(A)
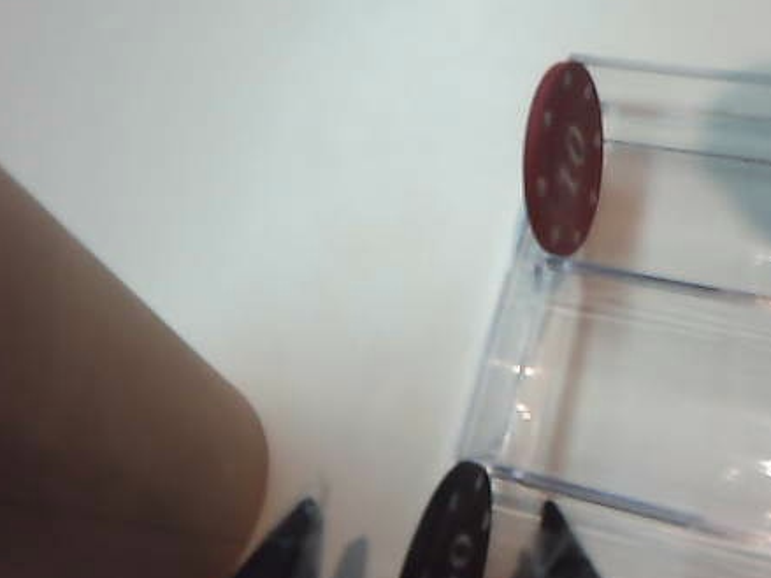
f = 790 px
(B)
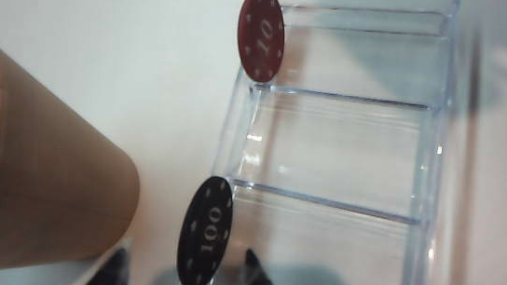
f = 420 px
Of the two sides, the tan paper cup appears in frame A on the left.
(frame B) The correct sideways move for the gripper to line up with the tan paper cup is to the left.
